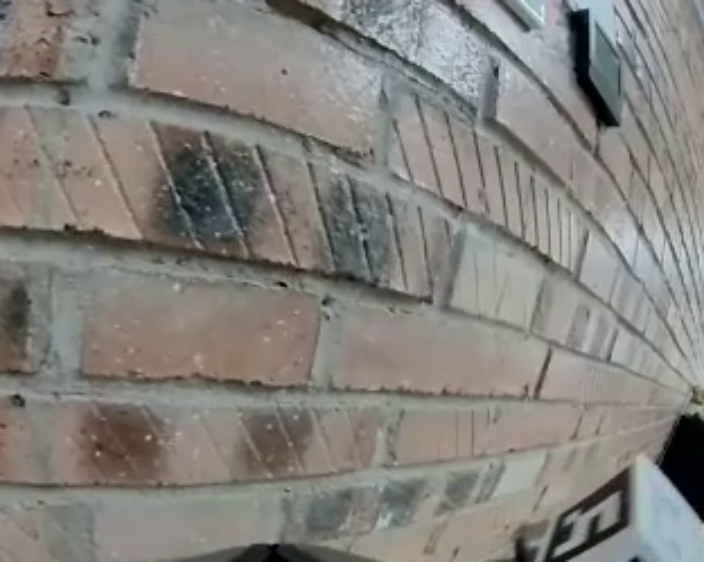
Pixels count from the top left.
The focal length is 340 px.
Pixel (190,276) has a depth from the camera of 13.6 cm.
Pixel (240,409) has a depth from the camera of 15.4 cm.
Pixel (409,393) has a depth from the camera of 22.0 cm.
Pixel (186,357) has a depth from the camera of 13.7 cm.
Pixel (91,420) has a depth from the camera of 11.3 cm.
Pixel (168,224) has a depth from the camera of 12.9 cm.
